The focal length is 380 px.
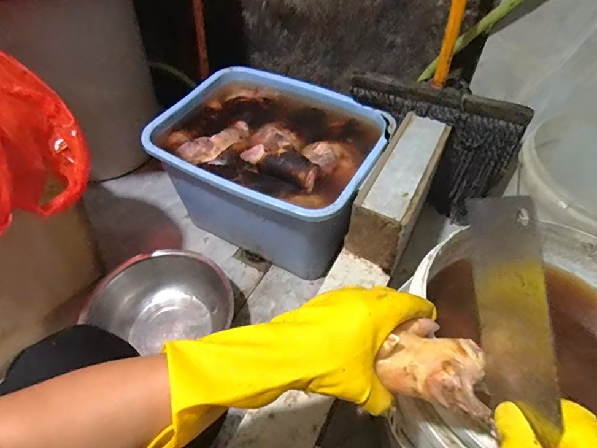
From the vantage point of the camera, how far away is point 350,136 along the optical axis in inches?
35.05

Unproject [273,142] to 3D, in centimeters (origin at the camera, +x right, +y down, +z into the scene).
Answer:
(-5.5, -17.8, 82.2)

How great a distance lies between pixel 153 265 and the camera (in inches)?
34.40

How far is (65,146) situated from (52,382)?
49.6cm

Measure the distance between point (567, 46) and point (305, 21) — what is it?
61.0 centimetres

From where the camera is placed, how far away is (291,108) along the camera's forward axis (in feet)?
3.142

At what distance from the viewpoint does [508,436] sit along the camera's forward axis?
0.238m

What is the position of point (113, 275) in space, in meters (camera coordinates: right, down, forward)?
(-0.408, 0.114, 0.837)

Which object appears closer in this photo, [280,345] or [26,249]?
[280,345]

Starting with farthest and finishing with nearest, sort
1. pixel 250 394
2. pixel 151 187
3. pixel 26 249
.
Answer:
pixel 151 187, pixel 26 249, pixel 250 394

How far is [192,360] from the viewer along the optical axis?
0.965 ft

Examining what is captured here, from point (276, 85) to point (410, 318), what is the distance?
31.38 inches

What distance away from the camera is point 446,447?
1.242 ft

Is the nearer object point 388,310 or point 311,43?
point 388,310

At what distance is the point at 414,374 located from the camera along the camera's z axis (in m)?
0.302

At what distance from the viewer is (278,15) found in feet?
3.406

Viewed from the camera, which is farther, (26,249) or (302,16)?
(302,16)

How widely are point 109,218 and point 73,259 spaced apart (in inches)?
11.55

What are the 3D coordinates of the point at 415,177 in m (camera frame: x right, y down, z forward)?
(0.214, -0.086, 0.697)

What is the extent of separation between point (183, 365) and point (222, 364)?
0.029 m

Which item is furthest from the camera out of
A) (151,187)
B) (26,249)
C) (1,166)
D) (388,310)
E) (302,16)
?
(151,187)

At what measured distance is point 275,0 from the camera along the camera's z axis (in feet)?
3.354

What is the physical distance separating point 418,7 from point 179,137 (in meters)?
0.624
